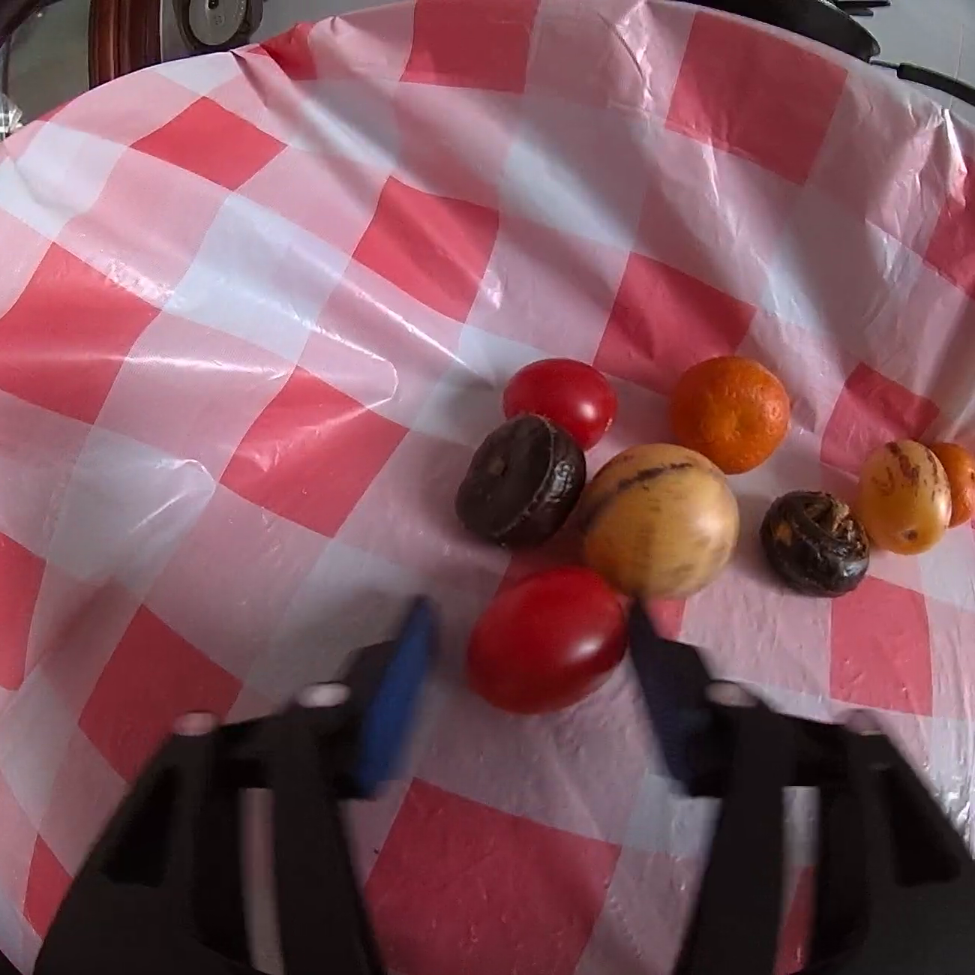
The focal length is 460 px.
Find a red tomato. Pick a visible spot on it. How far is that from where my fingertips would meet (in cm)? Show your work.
Where the fingertips would meet: at (530, 615), depth: about 13.1 cm
Red tomato: at (548, 638), depth: about 10.1 cm
Ahead = object depth - fingertip depth = 10.1 - 13.1 = -3.0 cm
Right of the fingertips: about 0.4 cm
Down from the fingertips: about -0.2 cm
Straight-line distance = sqrt(ahead^2 + right^2 + down^2) = sqrt((-3.0)^2 + 0.4^2 + (-0.2)^2) = 3.0 cm
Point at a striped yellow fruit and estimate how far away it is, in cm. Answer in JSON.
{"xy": [661, 518], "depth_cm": 10.9}
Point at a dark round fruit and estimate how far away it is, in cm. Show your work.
Position in the image: (522, 481)
Edge pixels: (487, 543), (556, 424)
Apparent size = sqrt((556 - 487)^2 + (543 - 424)^2) = 138 px
Actual size: about 4.0 cm
Depth = focal length * actual size / apparent size = 460 * 4.0 / 138 = 13.3 cm
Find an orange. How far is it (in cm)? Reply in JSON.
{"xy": [730, 413], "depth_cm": 14.8}
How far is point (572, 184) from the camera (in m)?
0.15
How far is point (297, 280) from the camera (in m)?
0.14
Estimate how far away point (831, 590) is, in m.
0.13
